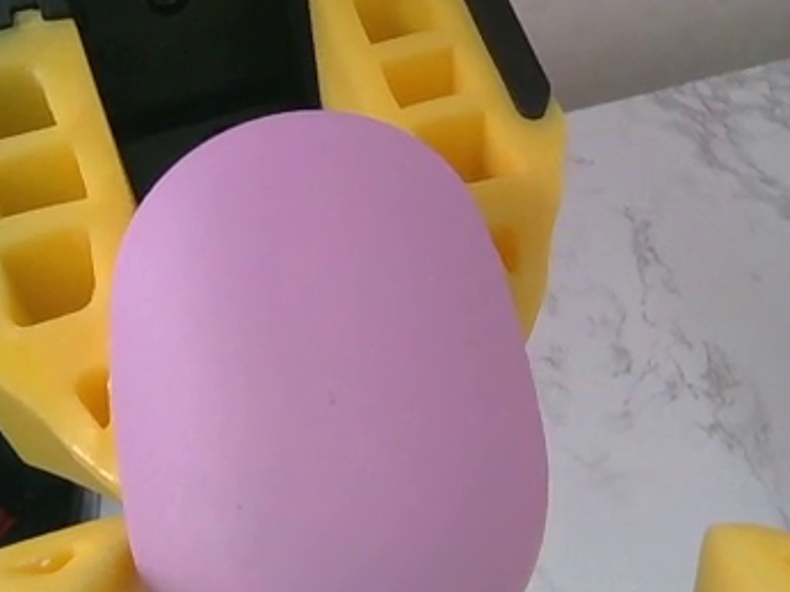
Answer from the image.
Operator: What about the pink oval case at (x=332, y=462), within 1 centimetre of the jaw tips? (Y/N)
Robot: N
